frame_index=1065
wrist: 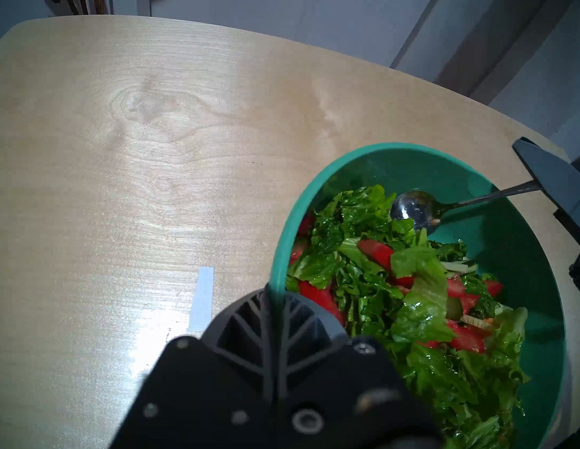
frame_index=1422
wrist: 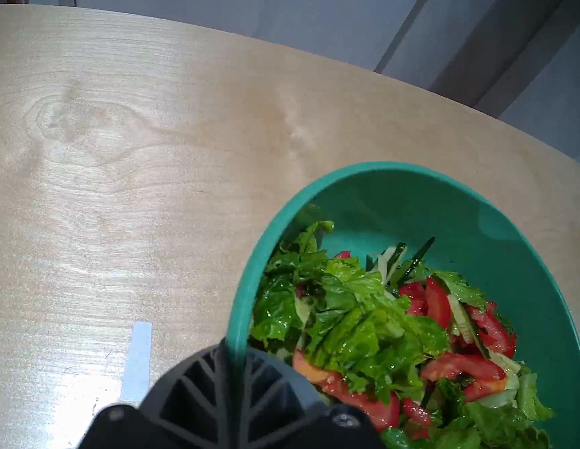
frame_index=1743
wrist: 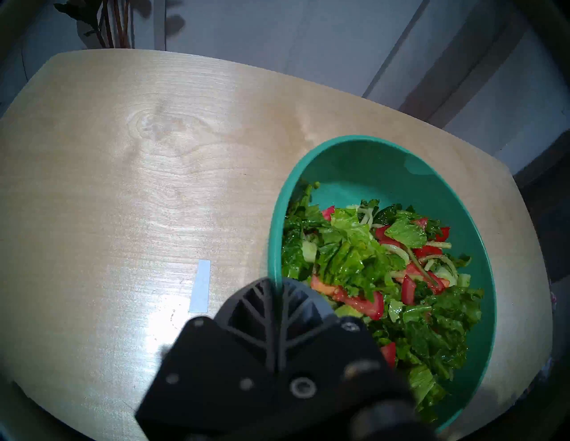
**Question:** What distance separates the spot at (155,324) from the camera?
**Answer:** 15.6 cm.

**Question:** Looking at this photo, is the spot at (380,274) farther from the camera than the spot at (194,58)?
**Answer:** No.

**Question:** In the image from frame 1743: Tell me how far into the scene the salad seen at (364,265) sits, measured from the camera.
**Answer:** 15.0 cm.

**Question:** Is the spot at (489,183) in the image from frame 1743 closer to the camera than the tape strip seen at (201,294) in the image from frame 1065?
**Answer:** No.

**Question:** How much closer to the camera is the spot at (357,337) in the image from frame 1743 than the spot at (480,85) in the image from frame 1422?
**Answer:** 170.0 cm.

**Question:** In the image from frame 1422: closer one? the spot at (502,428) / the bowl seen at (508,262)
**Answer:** The spot at (502,428).

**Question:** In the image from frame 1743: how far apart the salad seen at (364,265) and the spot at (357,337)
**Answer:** 9.1 cm.

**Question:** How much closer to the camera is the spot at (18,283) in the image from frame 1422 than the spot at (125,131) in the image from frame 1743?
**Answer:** 6.5 cm.

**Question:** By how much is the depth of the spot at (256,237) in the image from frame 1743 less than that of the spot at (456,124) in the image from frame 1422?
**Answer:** 23.4 cm.

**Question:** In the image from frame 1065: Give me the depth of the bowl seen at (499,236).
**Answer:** 19.8 cm.

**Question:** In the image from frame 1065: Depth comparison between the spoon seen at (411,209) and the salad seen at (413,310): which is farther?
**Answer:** The spoon.

